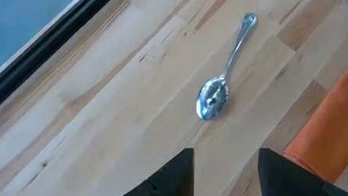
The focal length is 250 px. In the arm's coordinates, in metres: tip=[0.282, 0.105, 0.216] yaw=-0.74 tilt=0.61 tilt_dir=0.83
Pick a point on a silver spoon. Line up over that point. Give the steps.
Silver spoon: pixel (222, 77)
Going straight down, the gripper lands at: (217, 177)
Gap right in the picture ≈ 0.009 m
Gap up in the picture ≈ 0.141 m
Picture right, in the arm's axes = (cos(yaw), sin(yaw)) = (cos(-0.74), sin(-0.74)) = (0.738, -0.674)
Picture up, in the arm's axes = (-sin(yaw), cos(yaw)) = (0.674, 0.738)
Move = gap right × picture right + gap up × picture up = 0.009 × (0.738, -0.674) + 0.141 × (0.674, 0.738) = (0.102, 0.098) m
Goal = tip + move = (0.282, 0.105) + (0.102, 0.098) = (0.384, 0.203) m
Distance to move = √(0.102² + 0.098²) = 0.141 m
Already lined up (within 0.02 m)? 0.141 ≥ 0.02, so no
